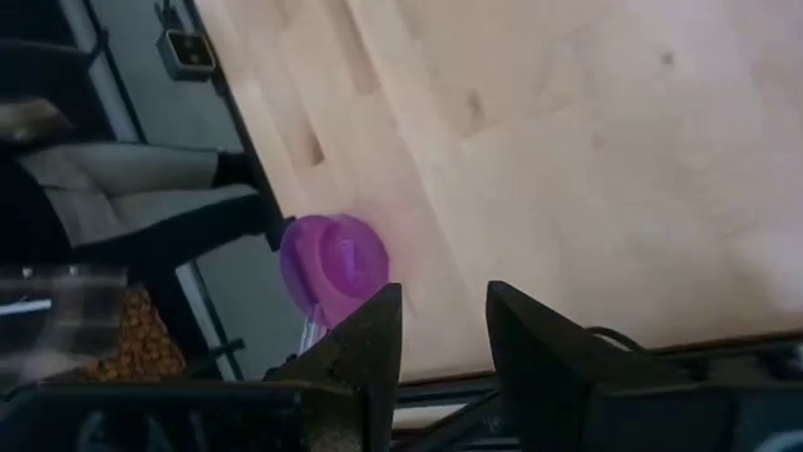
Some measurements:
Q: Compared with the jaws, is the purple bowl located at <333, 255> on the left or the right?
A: Left
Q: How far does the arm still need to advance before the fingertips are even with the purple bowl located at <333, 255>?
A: 30.8cm
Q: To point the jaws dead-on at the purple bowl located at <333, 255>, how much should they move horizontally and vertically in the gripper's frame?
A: 8.8cm to the left; 12.8cm down
